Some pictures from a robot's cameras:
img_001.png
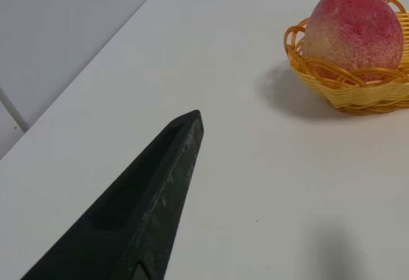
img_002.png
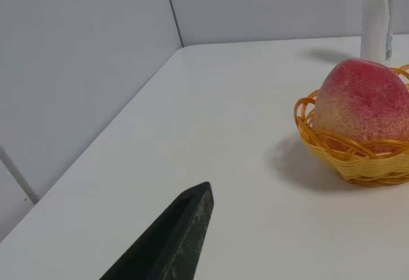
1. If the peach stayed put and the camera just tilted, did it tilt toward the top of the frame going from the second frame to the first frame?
No
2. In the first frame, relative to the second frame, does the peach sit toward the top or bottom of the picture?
Top
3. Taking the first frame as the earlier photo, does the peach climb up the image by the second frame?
No
